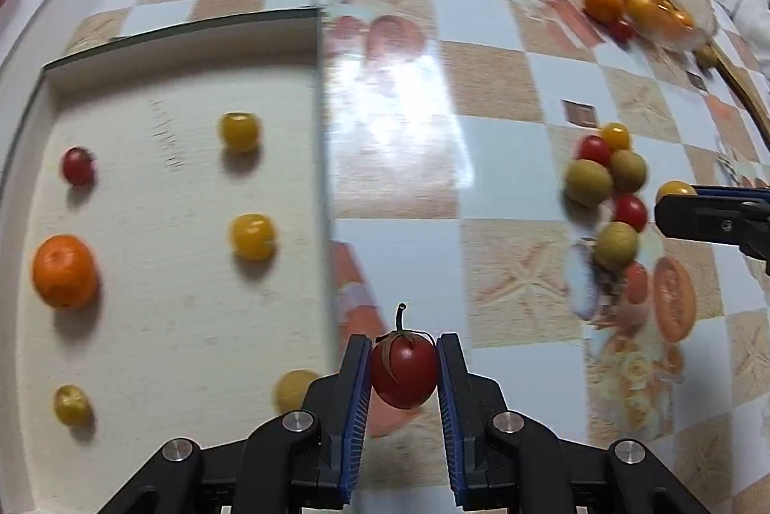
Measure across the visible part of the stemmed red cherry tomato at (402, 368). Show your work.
True size ≈ 2.3 cm
Edges: (382, 400), (425, 334)
Size in pixels = √((425 − 382)² + (400 − 334)²) = 79 px
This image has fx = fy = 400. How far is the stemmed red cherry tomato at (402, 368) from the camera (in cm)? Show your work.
Depth = focal length × true size / size in pixels = 400 × 2.3 / 79 = 11.6 cm
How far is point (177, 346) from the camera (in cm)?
16.2
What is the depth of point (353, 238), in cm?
19.5
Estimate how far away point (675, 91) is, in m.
0.27
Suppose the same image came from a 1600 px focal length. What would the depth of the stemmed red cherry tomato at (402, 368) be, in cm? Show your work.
Depth = focal length × true size / size in pixels = 1600 × 2.3 / 79 = 46.6 cm
